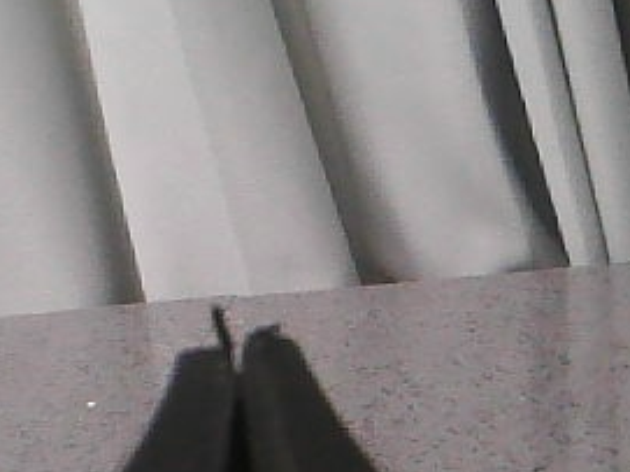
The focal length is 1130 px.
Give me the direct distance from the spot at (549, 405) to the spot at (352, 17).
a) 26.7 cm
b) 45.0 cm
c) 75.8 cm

a) 26.7 cm

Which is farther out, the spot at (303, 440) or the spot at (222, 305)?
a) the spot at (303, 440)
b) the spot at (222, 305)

b) the spot at (222, 305)

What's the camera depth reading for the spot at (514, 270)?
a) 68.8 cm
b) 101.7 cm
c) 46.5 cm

a) 68.8 cm

